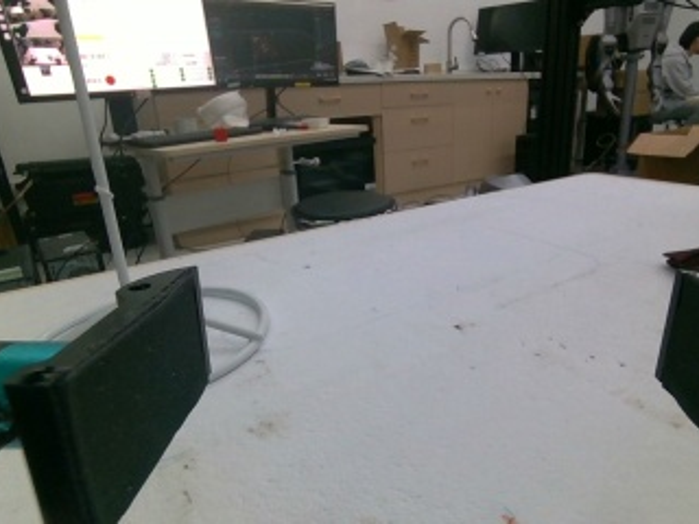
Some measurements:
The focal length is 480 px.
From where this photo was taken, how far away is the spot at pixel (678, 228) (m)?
Looks like 0.425 meters.
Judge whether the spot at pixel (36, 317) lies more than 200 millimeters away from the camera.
Yes.
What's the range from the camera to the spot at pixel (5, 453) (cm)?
21.2 centimeters or so.
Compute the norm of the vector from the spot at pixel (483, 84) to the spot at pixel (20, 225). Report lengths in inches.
Close to 111.7 inches.
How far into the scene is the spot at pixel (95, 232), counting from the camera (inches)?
Roughly 101.2 inches.
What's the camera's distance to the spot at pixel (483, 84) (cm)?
Close to 323.6 centimeters.
